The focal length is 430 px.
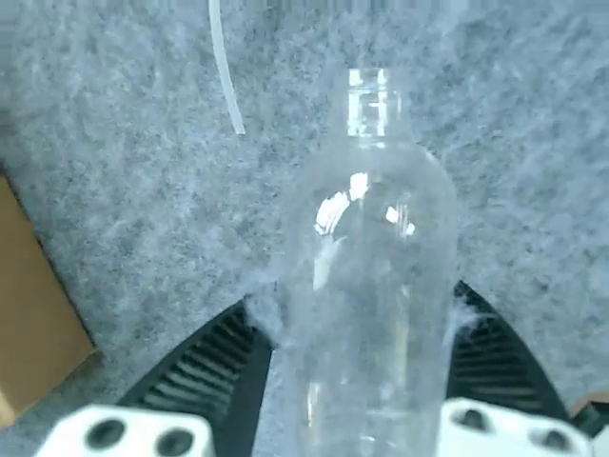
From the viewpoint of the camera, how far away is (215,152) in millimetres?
140

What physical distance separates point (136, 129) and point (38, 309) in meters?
0.073

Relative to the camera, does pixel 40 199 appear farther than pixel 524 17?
Yes

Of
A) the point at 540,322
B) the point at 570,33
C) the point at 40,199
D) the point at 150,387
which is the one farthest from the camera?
the point at 40,199

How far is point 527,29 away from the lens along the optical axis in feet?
0.368

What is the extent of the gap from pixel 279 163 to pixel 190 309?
6.5 cm

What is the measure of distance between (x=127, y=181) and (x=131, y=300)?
46 millimetres

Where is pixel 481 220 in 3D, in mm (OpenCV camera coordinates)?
(53, -2, 128)

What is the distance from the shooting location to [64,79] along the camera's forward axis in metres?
0.143

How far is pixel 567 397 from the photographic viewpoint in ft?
0.450

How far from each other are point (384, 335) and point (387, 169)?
0.044 meters

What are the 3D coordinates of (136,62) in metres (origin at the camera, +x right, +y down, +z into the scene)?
(-0.053, -0.052, 0.137)

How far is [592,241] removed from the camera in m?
0.123

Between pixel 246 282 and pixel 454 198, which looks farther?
pixel 246 282

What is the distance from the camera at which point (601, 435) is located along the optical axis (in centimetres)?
13.6

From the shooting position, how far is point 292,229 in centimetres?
14.1

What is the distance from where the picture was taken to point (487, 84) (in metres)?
0.118

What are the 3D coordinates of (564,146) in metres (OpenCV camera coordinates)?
(0.071, -0.022, 0.118)

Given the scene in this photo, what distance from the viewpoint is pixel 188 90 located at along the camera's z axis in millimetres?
136

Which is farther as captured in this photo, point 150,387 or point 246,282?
point 246,282

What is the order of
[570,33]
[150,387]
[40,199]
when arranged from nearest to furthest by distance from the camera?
[150,387] → [570,33] → [40,199]

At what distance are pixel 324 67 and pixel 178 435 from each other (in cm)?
10.1

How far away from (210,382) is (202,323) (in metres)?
0.070
